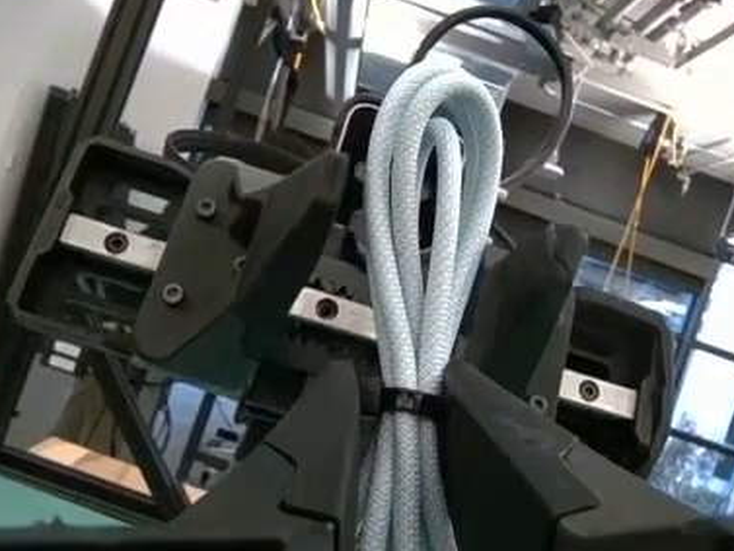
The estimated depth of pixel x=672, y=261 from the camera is 412.5 centimetres.
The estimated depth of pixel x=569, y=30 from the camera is 323.6 centimetres.
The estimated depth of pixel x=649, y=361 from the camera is 18.8 centimetres.
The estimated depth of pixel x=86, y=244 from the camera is 16.3 centimetres.
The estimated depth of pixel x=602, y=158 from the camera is 412.4 centimetres.
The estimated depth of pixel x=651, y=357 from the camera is 18.8 centimetres.
